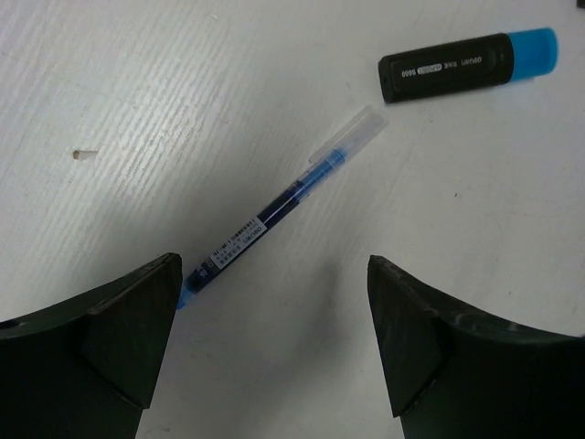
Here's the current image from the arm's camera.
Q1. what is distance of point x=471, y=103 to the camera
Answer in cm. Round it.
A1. Point x=471, y=103 sits about 21 centimetres away.

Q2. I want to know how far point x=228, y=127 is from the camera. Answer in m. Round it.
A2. 0.17 metres.

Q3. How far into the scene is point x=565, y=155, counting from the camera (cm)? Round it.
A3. Close to 23 centimetres.

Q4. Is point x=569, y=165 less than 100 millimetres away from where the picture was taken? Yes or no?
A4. No

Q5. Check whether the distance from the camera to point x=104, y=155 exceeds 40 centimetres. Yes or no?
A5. No

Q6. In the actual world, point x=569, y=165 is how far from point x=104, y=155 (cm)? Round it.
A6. roughly 28 centimetres

